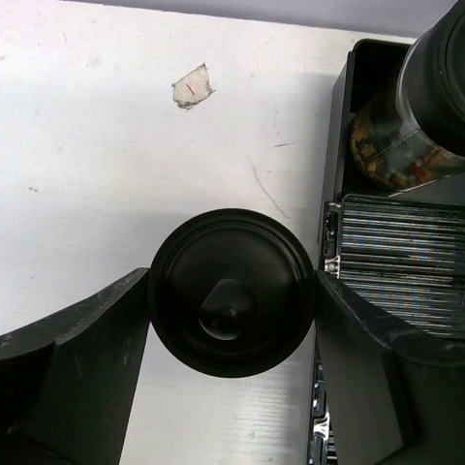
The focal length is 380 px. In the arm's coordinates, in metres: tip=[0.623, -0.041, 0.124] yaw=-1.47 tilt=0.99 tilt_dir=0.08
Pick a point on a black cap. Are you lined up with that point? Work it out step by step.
Black cap: pixel (232, 291)
Spot straight below the gripper: (231, 278)
Gap right in the picture ≈ 0.001 m
Gap up in the picture ≈ -0.003 m
Picture right, in the arm's axes = (cos(yaw), sin(yaw)) = (cos(-1.47), sin(-1.47)) = (0.101, -0.995)
Picture up, in the arm's axes = (-sin(yaw), cos(yaw)) = (0.995, 0.101)
Move = gap right × picture right + gap up × picture up = 0.001 × (0.101, -0.995) + (-0.003) × (0.995, 0.101) = (-0.003, -0.001) m
Goal = tip + move = (0.623, -0.041) + (-0.003, -0.001) = (0.620, -0.042) m
Distance to move = √((-0.003)² + (-0.001)²) = 0.003 m
Lined up (within 0.02 m)? 0.003 < 0.02, so yes
